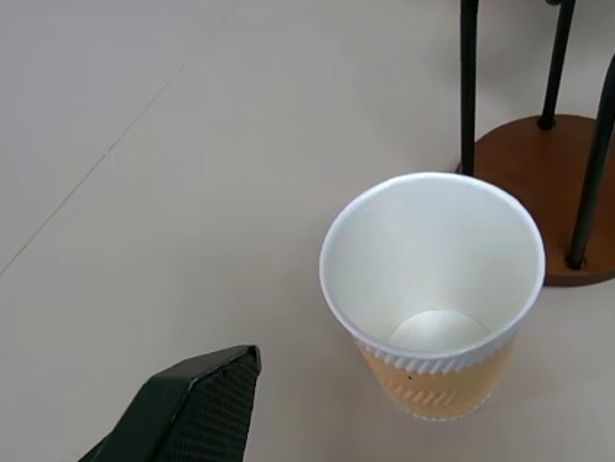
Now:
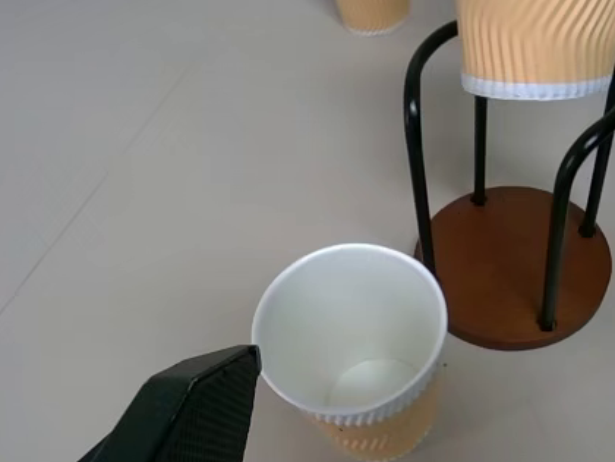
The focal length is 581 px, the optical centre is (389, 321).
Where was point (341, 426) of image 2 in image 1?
[412, 372]
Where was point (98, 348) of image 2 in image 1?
[140, 277]
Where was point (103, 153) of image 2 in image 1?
[155, 77]
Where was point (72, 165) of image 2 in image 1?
[123, 87]
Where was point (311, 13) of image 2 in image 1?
out of view
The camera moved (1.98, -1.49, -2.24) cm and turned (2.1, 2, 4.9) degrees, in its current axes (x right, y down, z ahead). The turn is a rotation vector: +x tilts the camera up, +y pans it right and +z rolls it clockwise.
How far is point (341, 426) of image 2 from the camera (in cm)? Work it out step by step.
Match in image 1: (412, 372)
Lens distortion: small
With the camera's turn undone = (412, 372) rotated by (-2.1, -2, -4.9) degrees = (397, 392)
Disparity in x = 397 - 341 = 56 px
Pixels from centre = 397 - 389 = 8 px
Depth = (focal length * move right - pixels from centre * move ahead) / disparity = (581 * 1.98 - 8 * (-2.24)) / 56 = (1150.38 - (-17.92)) / 56 = 1168.3 / 56 = 20.9 cm
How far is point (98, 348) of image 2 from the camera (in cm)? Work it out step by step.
Match in image 1: (140, 277)
Lens distortion: small
With the camera's turn undone = (140, 277) rotated by (-2.1, -2, -4.9) degrees = (114, 320)
Disparity in y = 320 - 348 = -28 px
Pixels from centre = 320 - 321 = -1 px
Depth = (focal length * move down - pixels from centre * move ahead) / disparity = (581 * (-1.49) - (-1) * (-2.24)) / (-28) = (-865.69 - 2.24) / (-28) = -867.93 / (-28) = 31.0 cm
